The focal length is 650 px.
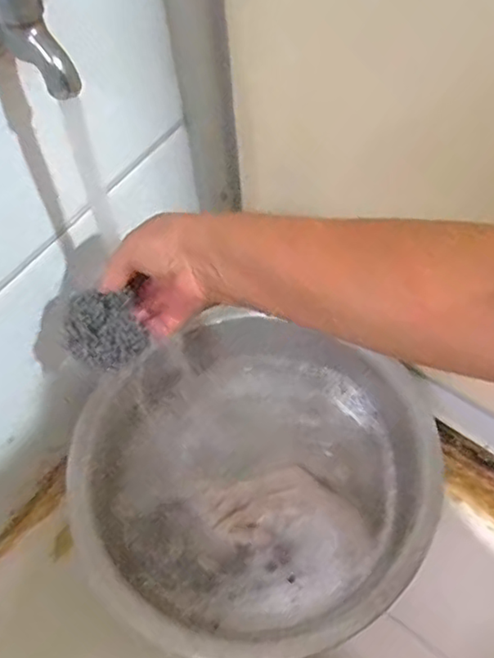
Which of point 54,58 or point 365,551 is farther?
point 365,551

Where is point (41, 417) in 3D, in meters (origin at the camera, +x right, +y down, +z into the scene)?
(-0.191, 0.082, 0.609)

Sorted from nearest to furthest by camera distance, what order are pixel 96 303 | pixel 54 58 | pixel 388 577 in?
pixel 54 58 → pixel 96 303 → pixel 388 577

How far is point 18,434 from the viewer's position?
60.1 centimetres

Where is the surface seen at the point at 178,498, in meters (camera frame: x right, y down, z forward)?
(-0.070, 0.174, 0.665)

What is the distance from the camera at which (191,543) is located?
0.622m

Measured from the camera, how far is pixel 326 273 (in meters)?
0.371

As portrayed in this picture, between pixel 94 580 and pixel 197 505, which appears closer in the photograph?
pixel 94 580

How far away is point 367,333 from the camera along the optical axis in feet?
1.239

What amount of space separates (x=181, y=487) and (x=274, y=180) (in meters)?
0.332

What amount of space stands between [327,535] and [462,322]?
354 millimetres

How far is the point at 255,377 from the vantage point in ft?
2.431

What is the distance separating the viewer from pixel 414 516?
59.5cm

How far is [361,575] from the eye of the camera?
0.591 meters

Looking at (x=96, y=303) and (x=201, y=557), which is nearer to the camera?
(x=96, y=303)

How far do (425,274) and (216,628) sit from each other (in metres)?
0.409

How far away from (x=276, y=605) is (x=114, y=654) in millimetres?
163

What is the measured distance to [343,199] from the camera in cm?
67.5

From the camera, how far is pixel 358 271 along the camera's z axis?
35.6 cm

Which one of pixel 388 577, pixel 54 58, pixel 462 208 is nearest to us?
pixel 54 58

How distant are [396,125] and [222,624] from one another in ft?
1.577

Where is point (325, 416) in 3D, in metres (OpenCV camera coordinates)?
(0.084, 0.094, 0.691)

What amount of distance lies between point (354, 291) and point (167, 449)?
0.380 metres
